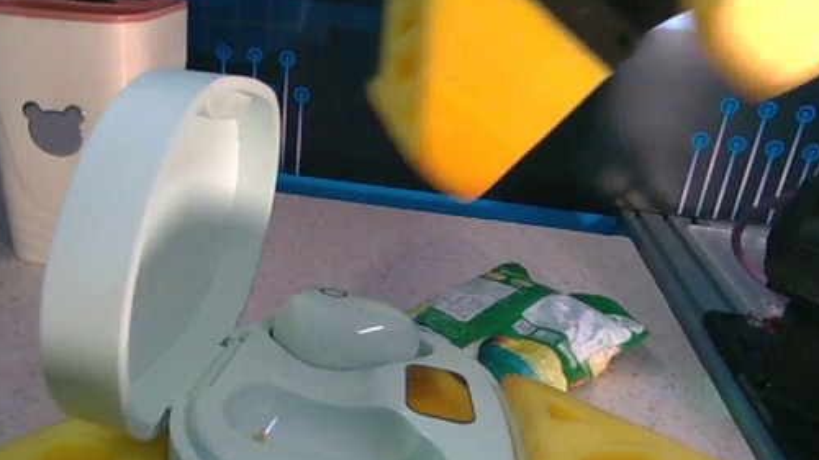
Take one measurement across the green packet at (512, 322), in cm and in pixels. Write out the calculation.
True span ≈ 12.1 cm
Opposite edges: (439, 295), (609, 359)
Apparent span = sqrt((609 - 439)^2 + (359 - 295)^2) = 182 px
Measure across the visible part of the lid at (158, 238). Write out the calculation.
True span ≈ 3.5 cm
Opposite edges: (111, 427), (200, 72)
Apparent span = sqrt((200 - 111)^2 + (427 - 72)^2) = 366 px
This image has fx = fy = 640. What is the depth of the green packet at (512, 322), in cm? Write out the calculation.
Distance = focal length * true span / apparent span = 640 * 12.1 / 182 = 42.5 cm
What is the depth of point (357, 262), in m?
0.553
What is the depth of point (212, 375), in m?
0.074
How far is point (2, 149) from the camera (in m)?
0.478
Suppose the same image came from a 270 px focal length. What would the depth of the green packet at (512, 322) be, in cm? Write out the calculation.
Distance = focal length * true span / apparent span = 270 * 12.1 / 182 = 18.0 cm
